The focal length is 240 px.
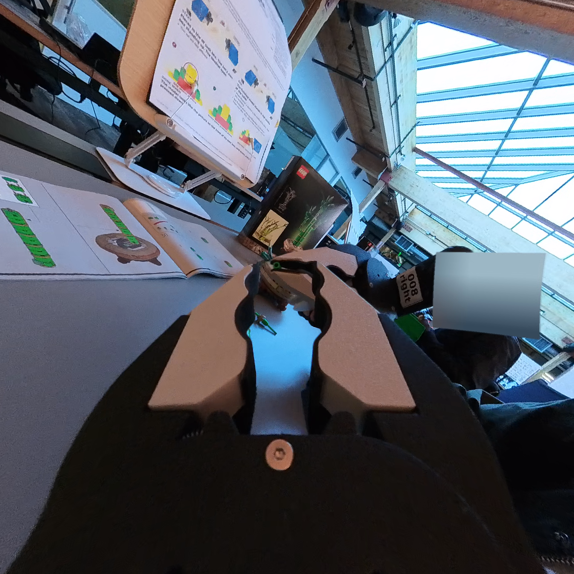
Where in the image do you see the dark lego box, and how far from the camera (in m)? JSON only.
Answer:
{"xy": [295, 211], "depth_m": 0.642}

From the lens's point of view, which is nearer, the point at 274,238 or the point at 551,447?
the point at 551,447

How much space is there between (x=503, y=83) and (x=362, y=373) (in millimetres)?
6486

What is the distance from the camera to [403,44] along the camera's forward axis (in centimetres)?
375.6

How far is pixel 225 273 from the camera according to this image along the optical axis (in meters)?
0.43

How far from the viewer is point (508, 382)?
3038mm

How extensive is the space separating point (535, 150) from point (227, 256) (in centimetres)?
735.8

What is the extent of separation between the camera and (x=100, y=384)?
164 millimetres

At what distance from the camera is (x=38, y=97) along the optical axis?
257.8 cm

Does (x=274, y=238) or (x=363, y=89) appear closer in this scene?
(x=274, y=238)

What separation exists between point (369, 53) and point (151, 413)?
508.1 centimetres

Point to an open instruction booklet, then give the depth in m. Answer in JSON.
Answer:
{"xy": [93, 242], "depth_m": 0.269}

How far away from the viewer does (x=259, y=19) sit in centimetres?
48.8

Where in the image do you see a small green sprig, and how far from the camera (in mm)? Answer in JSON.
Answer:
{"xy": [264, 323], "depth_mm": 370}

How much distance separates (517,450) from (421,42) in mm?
5952

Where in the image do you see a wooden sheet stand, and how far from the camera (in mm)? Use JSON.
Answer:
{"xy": [217, 77], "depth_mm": 457}

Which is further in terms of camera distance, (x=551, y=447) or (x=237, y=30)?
(x=237, y=30)

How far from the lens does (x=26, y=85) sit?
5.496 ft

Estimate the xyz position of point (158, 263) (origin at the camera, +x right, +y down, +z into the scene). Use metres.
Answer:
(-0.167, -0.031, 0.314)

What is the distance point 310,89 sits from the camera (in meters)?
4.76

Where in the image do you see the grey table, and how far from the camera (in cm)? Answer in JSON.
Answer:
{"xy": [93, 341], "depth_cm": 18.3}

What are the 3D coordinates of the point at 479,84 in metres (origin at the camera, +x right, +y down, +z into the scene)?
(3.434, -3.599, 4.286)
